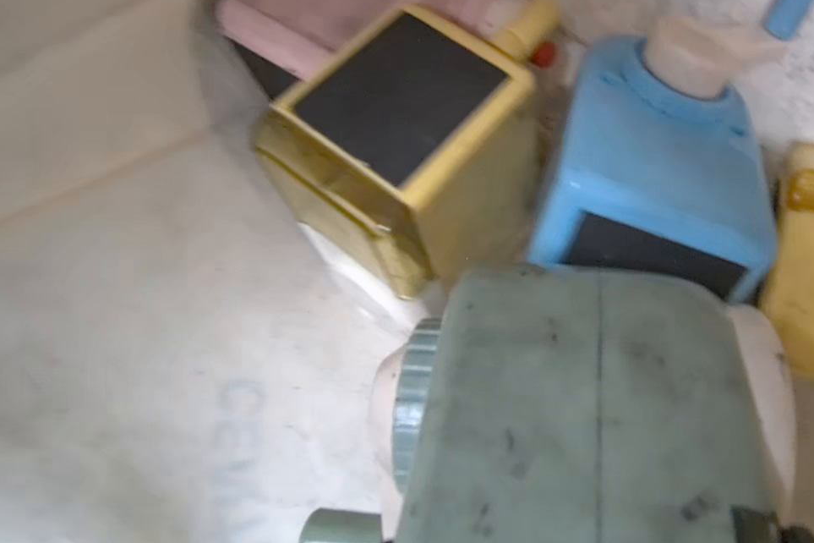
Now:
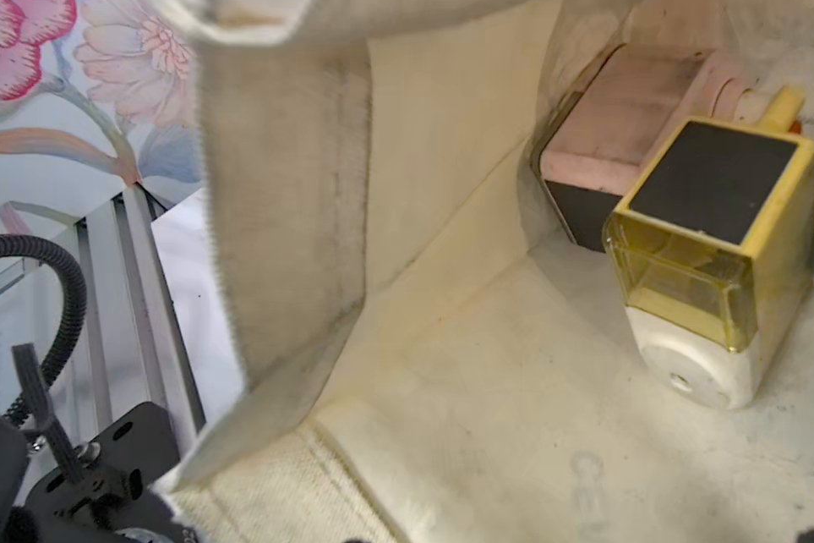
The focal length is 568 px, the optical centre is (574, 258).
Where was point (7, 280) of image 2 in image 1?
out of view
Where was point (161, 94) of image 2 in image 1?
out of view
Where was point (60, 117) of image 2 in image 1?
out of view
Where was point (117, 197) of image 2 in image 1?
out of view
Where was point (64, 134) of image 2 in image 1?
out of view
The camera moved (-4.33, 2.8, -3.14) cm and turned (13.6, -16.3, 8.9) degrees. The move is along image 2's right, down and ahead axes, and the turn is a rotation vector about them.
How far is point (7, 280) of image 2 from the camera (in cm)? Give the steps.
In image 1: out of view, so can't triangulate
Depth by eye ≈ 42.2 cm
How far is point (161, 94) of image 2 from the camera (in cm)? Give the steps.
In image 1: out of view, so can't triangulate
Depth by eye ≈ 44.3 cm
